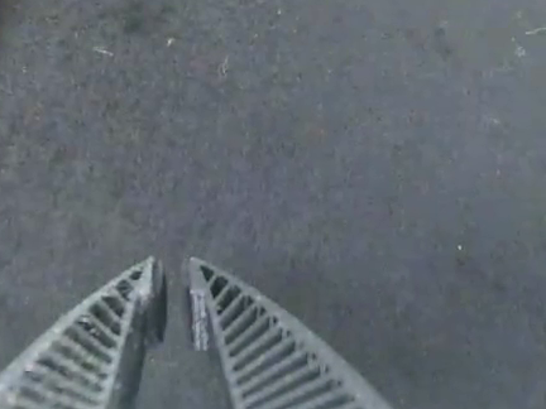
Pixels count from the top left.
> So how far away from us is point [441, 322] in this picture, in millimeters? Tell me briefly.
Depth: 193 millimeters.
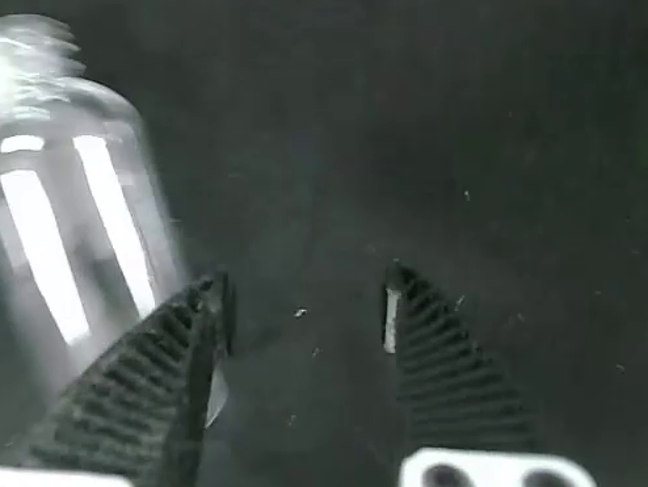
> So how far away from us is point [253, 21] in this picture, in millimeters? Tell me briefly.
Depth: 168 millimeters.
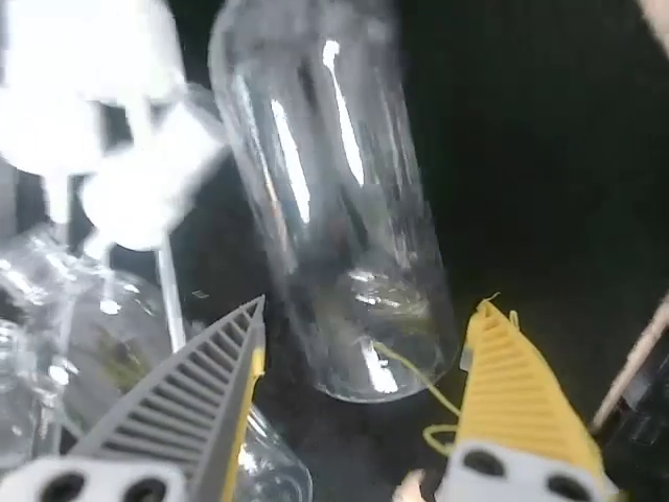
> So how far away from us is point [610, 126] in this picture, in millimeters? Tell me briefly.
Depth: 137 millimeters.
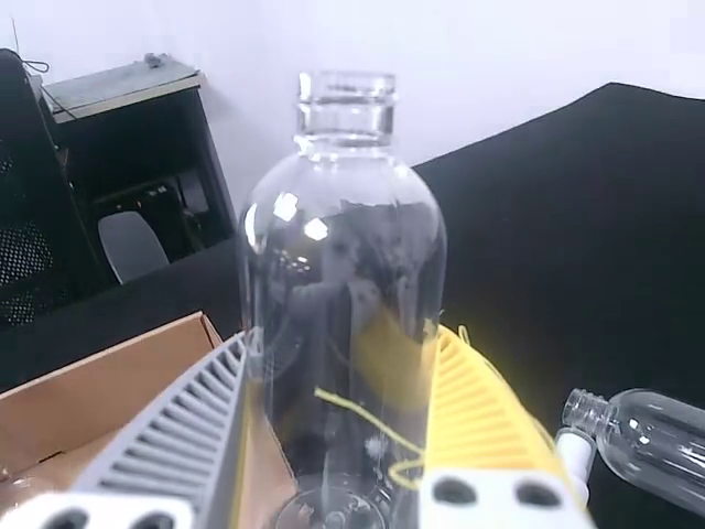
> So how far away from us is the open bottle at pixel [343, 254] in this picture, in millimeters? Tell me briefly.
Depth: 89 millimeters.
